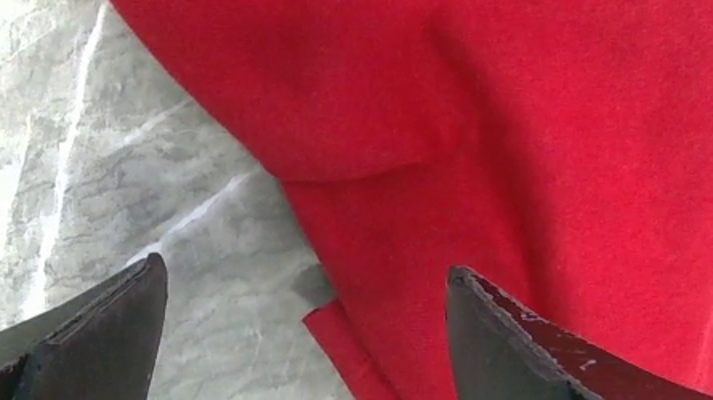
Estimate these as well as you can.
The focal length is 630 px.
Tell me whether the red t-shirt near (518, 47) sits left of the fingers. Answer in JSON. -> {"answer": false}
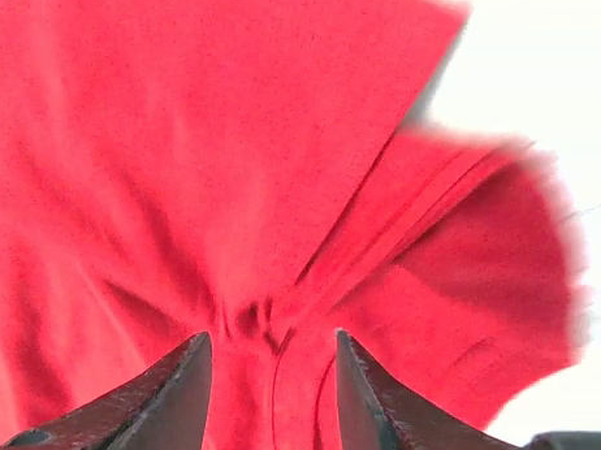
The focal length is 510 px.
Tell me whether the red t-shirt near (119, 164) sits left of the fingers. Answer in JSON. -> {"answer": true}
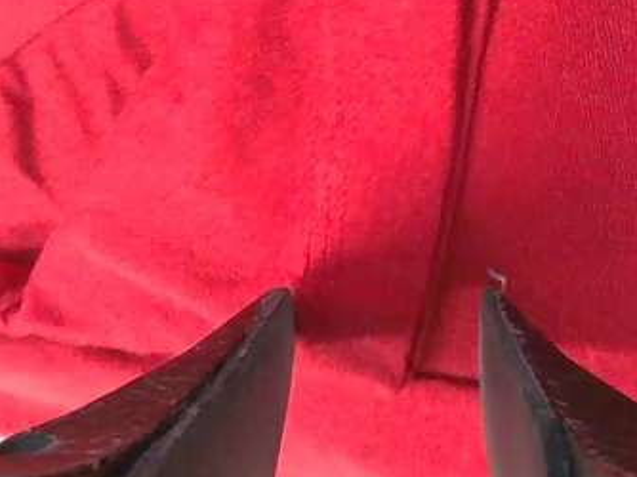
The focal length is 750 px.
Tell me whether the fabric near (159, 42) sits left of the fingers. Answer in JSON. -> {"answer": true}
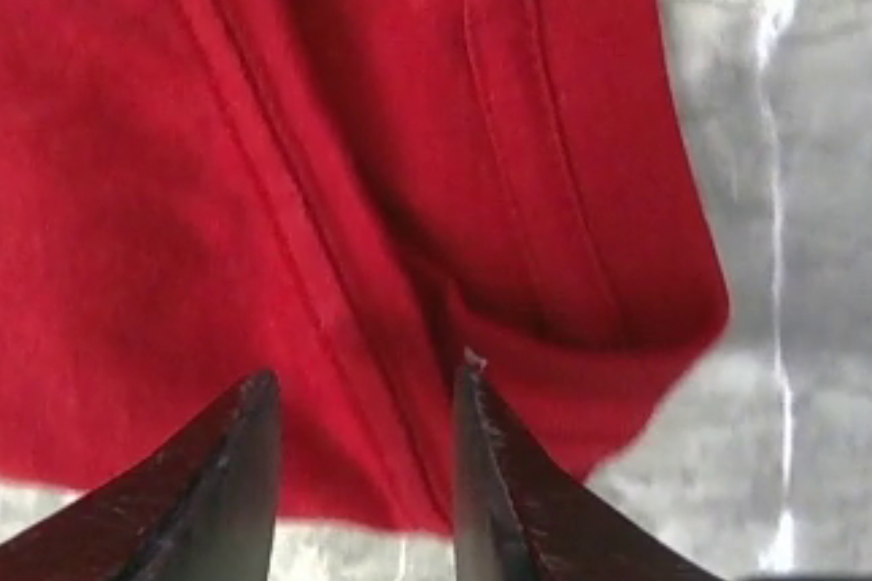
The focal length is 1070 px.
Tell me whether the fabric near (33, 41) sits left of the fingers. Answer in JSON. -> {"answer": true}
